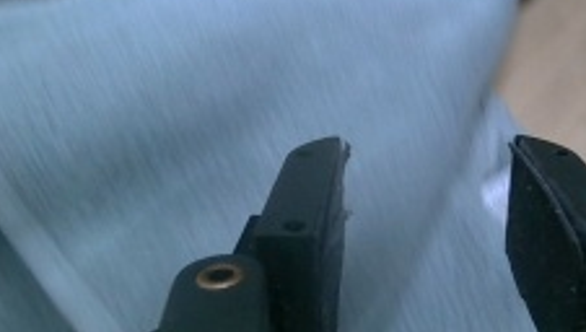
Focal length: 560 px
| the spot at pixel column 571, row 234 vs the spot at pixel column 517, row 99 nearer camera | the spot at pixel column 571, row 234 |
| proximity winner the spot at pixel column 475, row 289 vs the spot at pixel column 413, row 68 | the spot at pixel column 475, row 289 |
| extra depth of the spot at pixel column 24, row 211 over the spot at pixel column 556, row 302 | 9.4 cm |
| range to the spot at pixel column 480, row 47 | 25.4 cm |
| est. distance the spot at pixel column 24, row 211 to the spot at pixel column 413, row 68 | 15.2 cm |
